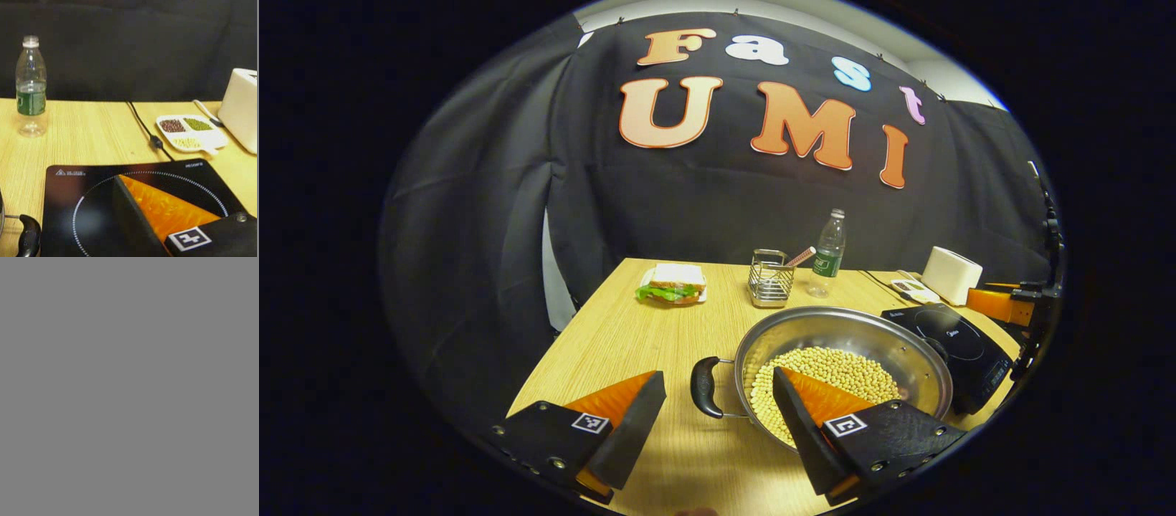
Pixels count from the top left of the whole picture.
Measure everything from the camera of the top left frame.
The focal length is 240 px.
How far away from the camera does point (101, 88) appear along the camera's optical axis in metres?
0.689

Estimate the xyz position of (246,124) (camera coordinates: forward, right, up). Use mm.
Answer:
(499, 278, -6)

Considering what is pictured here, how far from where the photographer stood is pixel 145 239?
0.103m

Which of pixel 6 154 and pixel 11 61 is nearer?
pixel 6 154

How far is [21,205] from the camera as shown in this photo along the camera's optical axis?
0.295 m

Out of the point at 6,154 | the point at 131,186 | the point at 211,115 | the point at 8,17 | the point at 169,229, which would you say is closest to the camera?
the point at 169,229

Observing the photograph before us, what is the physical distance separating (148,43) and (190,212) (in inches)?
24.58

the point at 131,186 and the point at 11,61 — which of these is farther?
the point at 11,61

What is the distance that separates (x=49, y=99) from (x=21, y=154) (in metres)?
0.308

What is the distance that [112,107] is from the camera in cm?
64.1

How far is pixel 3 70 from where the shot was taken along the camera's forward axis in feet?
1.870

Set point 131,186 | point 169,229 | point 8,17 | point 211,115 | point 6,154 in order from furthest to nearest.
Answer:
1. point 211,115
2. point 8,17
3. point 6,154
4. point 131,186
5. point 169,229

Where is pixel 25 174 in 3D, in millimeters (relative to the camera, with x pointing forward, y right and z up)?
(354, -160, -92)

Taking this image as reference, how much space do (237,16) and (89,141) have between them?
0.693 m

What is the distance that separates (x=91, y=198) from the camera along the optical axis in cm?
29.0

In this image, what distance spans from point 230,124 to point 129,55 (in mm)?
360

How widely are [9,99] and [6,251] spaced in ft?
1.608

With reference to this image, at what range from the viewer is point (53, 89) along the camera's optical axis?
64.7 centimetres

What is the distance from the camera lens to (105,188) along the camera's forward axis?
309 millimetres

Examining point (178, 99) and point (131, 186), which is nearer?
point (131, 186)

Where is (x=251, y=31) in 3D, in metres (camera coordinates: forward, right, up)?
(0.737, 0.501, 0.360)

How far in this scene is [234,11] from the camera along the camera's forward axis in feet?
2.211

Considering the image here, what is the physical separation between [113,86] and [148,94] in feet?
0.396
